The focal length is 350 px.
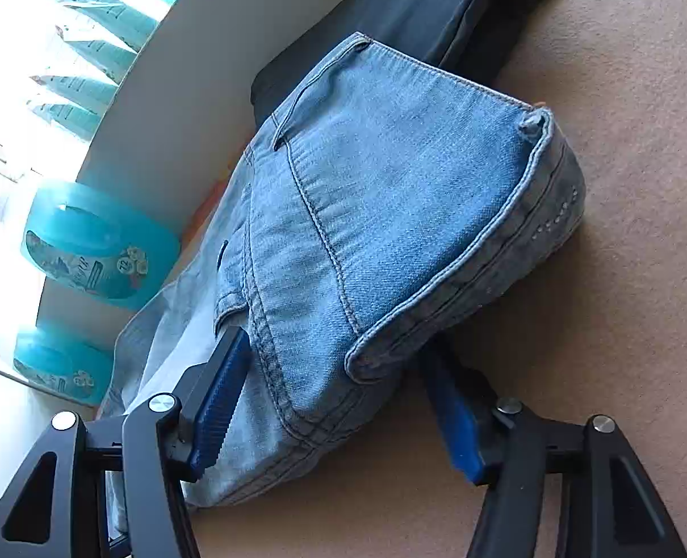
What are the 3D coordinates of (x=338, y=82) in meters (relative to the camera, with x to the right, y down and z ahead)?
(-0.002, -0.104, 0.165)

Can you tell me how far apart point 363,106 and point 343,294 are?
0.088m

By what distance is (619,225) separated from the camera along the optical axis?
0.302 ft

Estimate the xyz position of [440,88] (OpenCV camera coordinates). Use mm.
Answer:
(35, -67, 108)

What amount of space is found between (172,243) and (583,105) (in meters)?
0.472

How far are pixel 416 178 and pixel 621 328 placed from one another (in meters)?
0.083

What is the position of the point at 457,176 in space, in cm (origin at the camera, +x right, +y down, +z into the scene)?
(3.2, -2.8, 9.0)

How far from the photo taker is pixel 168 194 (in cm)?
42.6

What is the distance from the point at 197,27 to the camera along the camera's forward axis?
0.961ft

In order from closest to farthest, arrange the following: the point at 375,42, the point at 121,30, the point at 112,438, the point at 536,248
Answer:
the point at 112,438 < the point at 536,248 < the point at 375,42 < the point at 121,30

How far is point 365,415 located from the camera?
4.49 inches

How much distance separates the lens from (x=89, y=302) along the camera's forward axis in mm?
494

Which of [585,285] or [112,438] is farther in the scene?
[585,285]

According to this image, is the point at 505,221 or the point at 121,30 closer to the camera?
the point at 505,221

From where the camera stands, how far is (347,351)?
0.304 ft

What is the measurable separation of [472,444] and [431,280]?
0.040m

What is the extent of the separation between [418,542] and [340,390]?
2.86 inches

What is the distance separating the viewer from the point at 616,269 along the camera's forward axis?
90 millimetres

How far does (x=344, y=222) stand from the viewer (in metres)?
0.115

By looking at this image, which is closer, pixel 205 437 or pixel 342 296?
pixel 205 437

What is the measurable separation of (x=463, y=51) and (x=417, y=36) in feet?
0.101

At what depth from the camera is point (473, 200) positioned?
0.083 m

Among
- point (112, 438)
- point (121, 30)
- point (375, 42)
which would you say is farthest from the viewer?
point (121, 30)
